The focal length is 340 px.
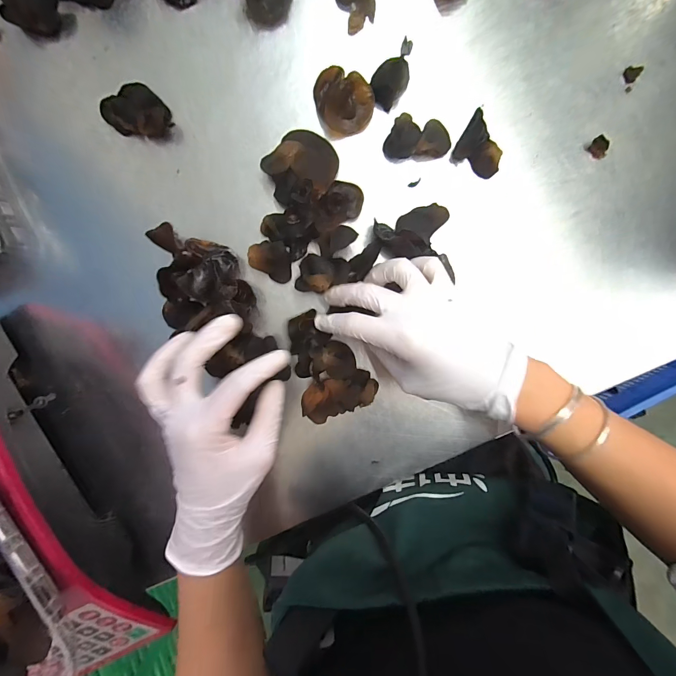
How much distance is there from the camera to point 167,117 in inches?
11.46

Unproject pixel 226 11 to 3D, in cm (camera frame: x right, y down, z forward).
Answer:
(-9.3, -27.1, 28.6)

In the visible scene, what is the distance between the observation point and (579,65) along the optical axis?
0.929 feet

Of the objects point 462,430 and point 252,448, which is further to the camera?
point 462,430

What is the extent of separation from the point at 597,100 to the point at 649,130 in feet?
0.17

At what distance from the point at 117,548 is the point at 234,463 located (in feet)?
0.55

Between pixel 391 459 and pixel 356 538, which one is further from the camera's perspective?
pixel 391 459

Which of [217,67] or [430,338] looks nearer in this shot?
[430,338]

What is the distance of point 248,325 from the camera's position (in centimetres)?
29.0

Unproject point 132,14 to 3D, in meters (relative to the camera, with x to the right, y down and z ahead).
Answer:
(-0.172, -0.271, 0.289)

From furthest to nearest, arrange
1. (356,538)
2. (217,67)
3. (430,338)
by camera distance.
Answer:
(217,67)
(356,538)
(430,338)

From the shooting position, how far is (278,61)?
290 mm

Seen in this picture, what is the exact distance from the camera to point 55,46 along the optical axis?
0.29 m

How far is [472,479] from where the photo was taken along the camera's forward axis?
1.025ft

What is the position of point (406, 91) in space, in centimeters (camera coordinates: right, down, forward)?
(5.8, -20.8, 29.1)

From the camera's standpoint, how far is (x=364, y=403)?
303 mm

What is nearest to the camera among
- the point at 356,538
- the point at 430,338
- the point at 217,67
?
the point at 430,338

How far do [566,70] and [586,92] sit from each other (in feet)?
0.08

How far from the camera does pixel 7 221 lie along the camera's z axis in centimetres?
32.6

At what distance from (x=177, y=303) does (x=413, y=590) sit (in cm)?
27.2

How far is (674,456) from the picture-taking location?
0.796ft

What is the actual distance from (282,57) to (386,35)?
8.8 cm

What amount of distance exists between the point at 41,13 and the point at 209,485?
39.4 centimetres
